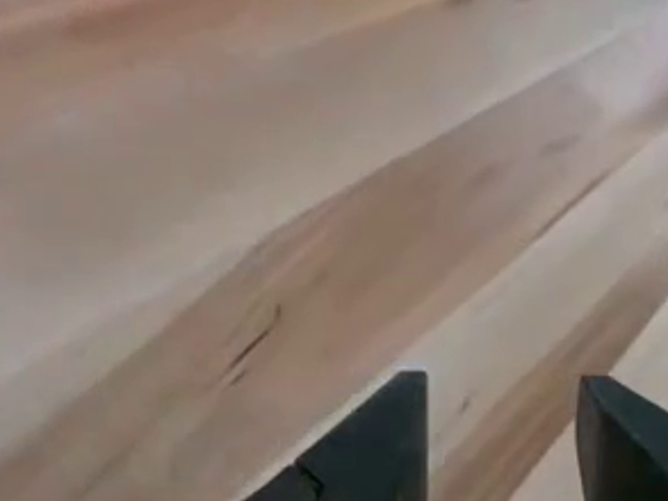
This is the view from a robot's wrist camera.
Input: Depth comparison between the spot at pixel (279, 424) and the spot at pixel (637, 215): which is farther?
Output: Of the spot at pixel (279, 424) and the spot at pixel (637, 215), the one farther from the camera is the spot at pixel (637, 215).
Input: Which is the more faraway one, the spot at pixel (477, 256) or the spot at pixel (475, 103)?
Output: Between the spot at pixel (477, 256) and the spot at pixel (475, 103), the object deeper in the scene is the spot at pixel (475, 103).
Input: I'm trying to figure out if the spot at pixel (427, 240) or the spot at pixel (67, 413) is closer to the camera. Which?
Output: Measured from the camera, the closer of the spot at pixel (427, 240) and the spot at pixel (67, 413) is the spot at pixel (67, 413).
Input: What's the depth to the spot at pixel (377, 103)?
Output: Seen from the camera, the spot at pixel (377, 103) lies at a depth of 22 cm.
